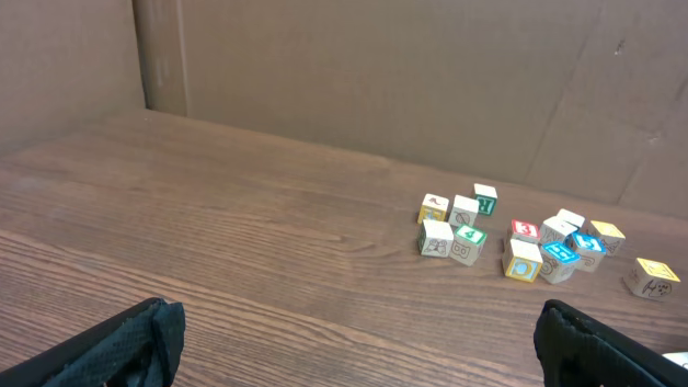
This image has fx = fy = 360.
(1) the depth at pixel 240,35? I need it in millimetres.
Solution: 632
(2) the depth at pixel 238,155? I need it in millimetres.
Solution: 570
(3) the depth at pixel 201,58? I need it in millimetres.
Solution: 677
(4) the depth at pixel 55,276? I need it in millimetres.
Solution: 312
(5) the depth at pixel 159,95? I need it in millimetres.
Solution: 746
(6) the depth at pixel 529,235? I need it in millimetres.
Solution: 404
